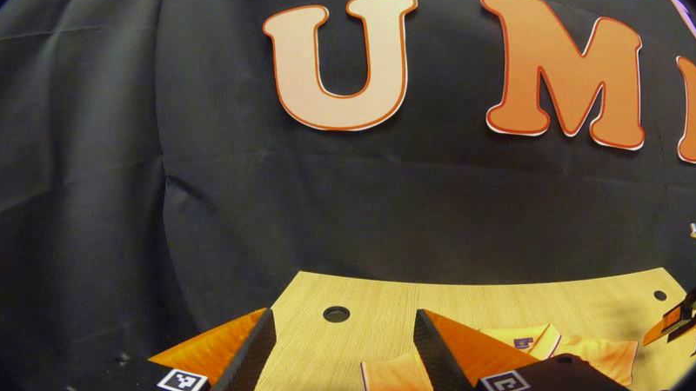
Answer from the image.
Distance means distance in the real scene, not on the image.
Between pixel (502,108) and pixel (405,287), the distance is 482 millimeters.
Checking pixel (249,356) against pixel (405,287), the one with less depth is pixel (249,356).
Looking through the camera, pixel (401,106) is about 477 millimeters away.
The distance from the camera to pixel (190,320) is 624 millimeters.
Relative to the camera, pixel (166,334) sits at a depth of 537 millimeters.
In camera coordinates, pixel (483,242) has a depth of 539 millimeters.
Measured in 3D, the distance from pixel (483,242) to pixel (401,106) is 361 millimeters.
